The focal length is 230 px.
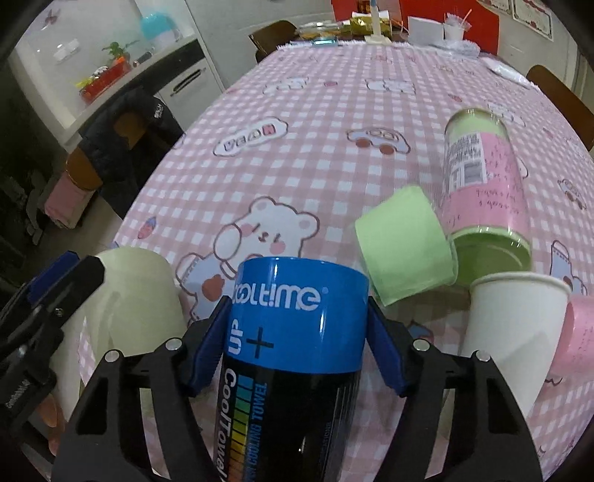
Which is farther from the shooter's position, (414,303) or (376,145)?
(376,145)

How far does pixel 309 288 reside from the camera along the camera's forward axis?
0.272 ft

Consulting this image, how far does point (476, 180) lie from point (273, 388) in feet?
0.463

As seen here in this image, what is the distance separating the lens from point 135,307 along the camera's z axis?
0.105 meters

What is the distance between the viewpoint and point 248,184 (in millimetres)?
214

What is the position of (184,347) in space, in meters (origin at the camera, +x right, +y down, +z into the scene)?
(-0.041, 0.039, 0.071)

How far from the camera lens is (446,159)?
134mm

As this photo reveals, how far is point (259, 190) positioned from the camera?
207mm

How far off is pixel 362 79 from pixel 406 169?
0.226 m

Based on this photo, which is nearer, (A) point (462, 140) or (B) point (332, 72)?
(A) point (462, 140)

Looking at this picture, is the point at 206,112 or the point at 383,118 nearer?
the point at 383,118

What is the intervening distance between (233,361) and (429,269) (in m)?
0.095

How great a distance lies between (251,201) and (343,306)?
0.145m

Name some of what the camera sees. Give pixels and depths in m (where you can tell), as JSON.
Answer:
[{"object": "clear tube", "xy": [483, 185]}, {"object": "blue-and-black canister", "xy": [293, 356], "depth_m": 0.073}, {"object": "pale green cup", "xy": [130, 308], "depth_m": 0.102}, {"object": "tablecloth", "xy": [316, 148], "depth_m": 0.220}, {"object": "pink cup", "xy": [577, 341]}]

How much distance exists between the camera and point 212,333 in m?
0.083

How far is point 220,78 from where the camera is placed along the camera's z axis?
111.2 cm

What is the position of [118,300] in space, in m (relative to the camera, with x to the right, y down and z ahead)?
(-0.102, 0.034, 0.100)

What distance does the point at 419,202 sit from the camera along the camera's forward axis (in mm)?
99
